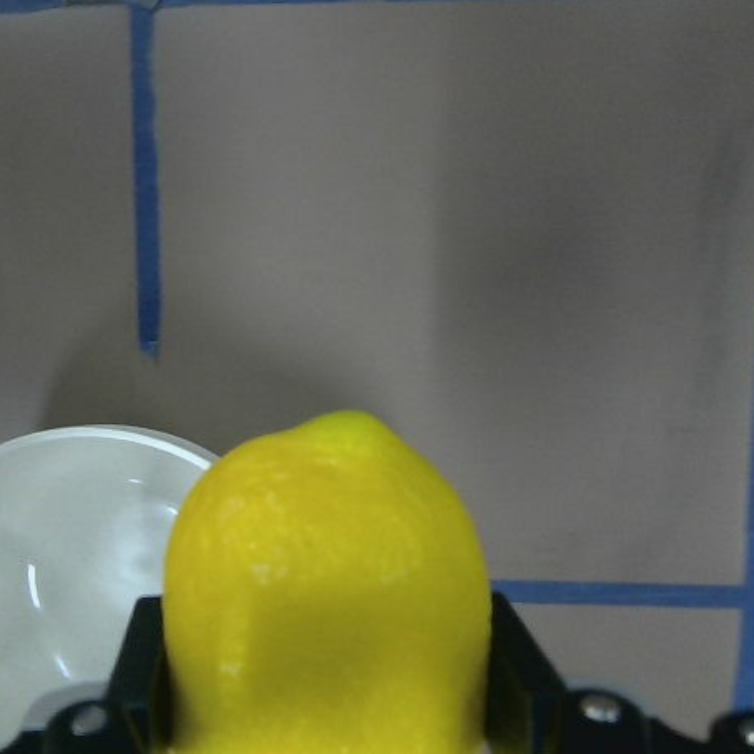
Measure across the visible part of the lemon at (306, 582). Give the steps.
Actual span ≈ 6.1 cm
Opposite edges: (165, 582), (486, 582)
Span in pixels = 486 - 165 = 321 px
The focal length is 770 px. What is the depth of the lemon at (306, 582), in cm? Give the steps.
Depth = focal length · actual span / span in pixels = 770 · 6.1 / 321 = 14.6 cm
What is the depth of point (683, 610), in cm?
31.5
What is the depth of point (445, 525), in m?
0.146
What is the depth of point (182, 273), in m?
0.312
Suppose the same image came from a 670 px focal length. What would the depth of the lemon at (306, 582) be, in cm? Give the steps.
Depth = focal length · actual span / span in pixels = 670 · 6.1 / 321 = 12.7 cm
